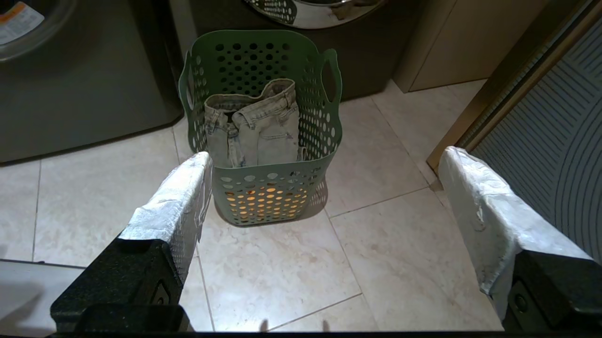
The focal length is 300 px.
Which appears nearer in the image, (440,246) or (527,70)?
(527,70)

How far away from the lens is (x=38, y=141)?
76.9 cm

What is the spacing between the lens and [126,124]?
2.770ft

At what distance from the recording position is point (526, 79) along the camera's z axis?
1.866ft

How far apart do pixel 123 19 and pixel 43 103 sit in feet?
0.921

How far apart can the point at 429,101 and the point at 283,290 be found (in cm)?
85.9

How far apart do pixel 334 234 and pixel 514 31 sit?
3.189 ft

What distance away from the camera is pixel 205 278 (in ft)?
2.304

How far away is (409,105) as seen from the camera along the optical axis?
1114mm

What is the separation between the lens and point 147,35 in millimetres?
694

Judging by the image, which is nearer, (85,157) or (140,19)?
(140,19)

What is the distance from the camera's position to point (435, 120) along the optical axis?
1.085 m

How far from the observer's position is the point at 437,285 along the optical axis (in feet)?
2.505

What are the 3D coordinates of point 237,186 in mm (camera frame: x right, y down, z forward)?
(-119, 34, 562)

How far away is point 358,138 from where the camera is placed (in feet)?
3.281

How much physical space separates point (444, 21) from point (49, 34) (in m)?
0.991

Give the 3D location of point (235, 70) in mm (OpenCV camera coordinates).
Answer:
(-170, -252, 787)

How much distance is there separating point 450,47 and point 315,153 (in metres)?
0.650

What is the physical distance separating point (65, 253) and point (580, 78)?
1116 mm

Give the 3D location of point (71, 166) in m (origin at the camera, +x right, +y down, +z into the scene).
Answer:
(-0.624, -0.002, 0.820)
